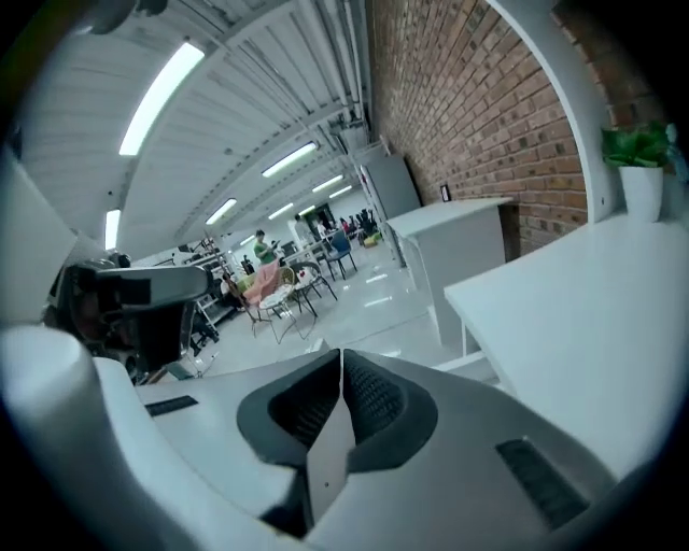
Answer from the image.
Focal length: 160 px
The distance between the camera and the surface at x=324, y=193 comes out to 4.04 meters.
Between the surface at x=437, y=246 and the surface at x=225, y=144, the one closer to the camera is the surface at x=437, y=246.
The depth of the surface at x=245, y=232 is 4.47 meters.
